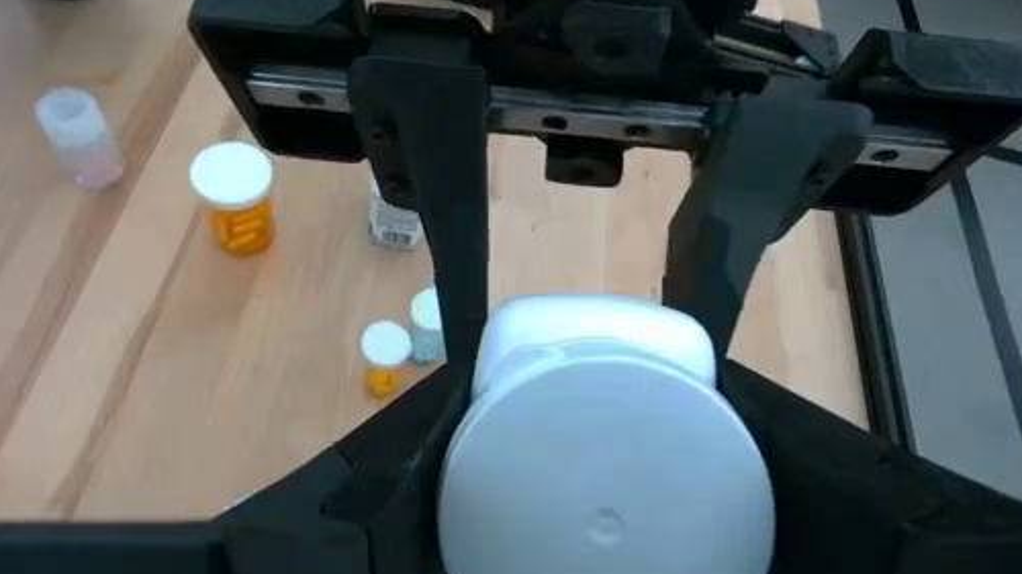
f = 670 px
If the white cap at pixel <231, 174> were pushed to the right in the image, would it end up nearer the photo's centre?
Yes.

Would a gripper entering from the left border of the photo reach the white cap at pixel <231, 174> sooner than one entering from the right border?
Yes.

